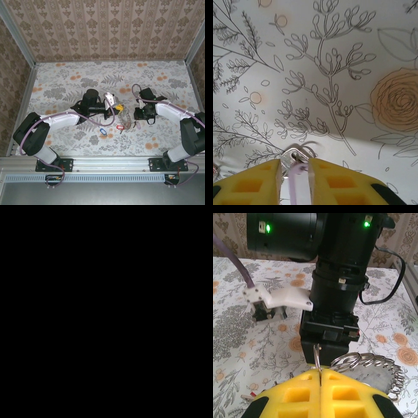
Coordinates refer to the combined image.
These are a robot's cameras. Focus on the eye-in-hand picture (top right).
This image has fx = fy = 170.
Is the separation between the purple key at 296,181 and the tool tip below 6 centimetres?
Yes

